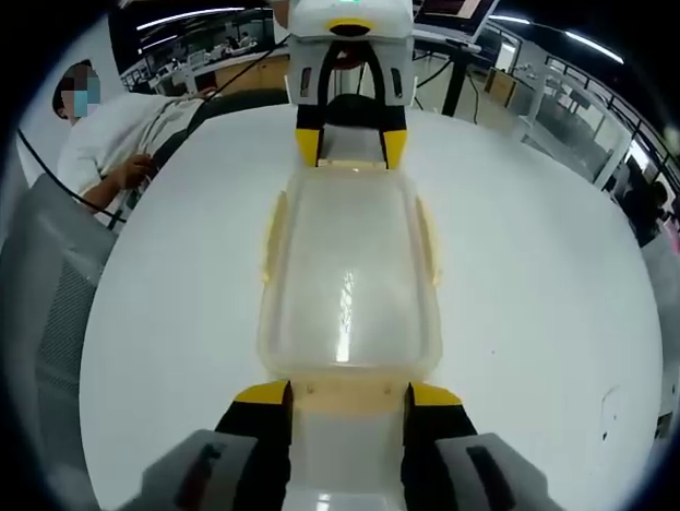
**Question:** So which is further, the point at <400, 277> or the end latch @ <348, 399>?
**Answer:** point at <400, 277>

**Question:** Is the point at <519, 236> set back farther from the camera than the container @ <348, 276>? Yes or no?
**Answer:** yes

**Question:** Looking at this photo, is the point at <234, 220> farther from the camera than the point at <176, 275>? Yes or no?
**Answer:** yes

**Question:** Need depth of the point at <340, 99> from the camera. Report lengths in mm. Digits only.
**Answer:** 259

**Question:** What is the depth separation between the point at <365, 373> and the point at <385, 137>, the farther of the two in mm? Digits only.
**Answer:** 66

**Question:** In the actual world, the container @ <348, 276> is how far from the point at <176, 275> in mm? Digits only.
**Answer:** 144

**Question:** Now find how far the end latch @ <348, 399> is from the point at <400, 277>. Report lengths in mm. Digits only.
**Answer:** 87

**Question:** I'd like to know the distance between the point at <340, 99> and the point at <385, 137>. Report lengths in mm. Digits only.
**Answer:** 140

